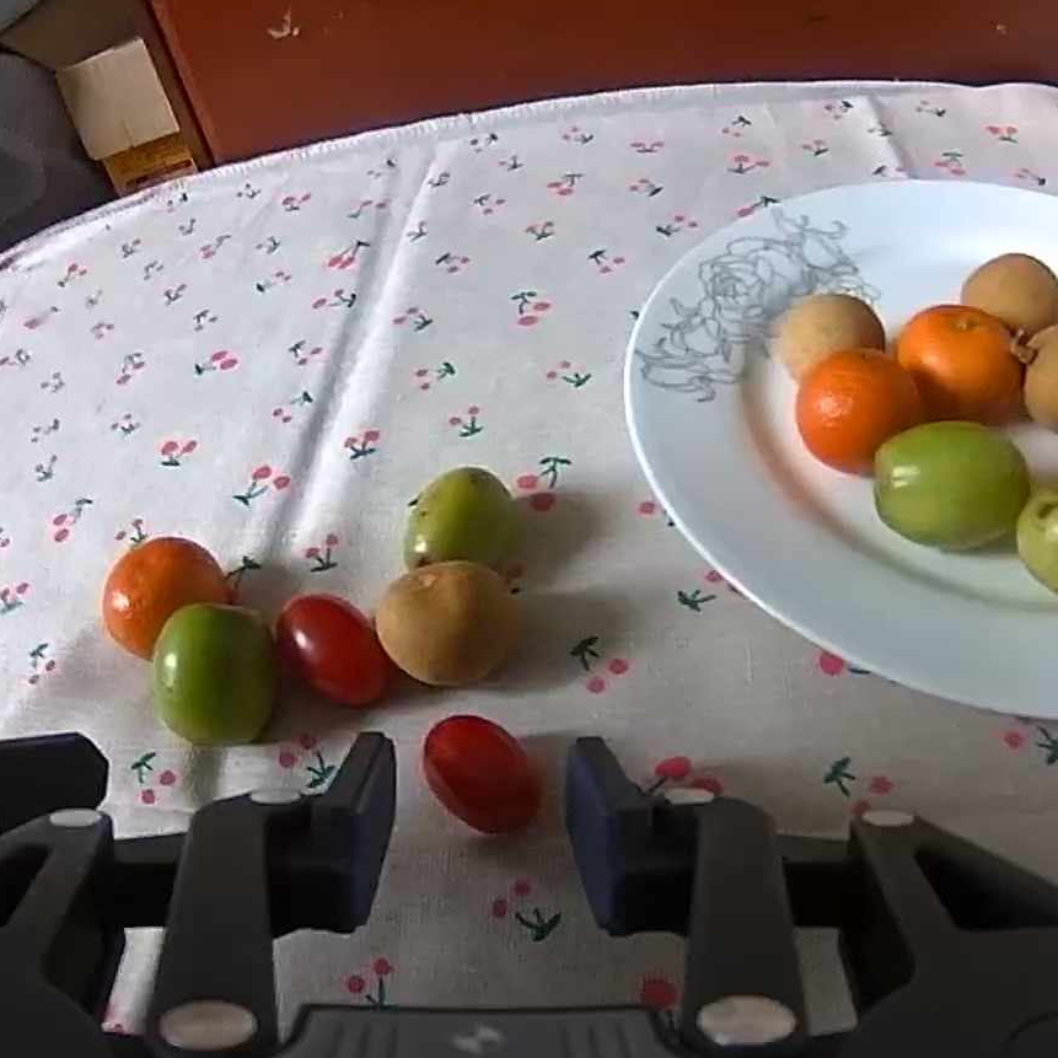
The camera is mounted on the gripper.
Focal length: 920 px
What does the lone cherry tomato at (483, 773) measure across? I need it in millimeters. 26 millimeters
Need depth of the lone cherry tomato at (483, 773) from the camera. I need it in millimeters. 166 millimeters
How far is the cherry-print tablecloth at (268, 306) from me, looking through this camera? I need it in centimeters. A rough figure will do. 33 centimeters
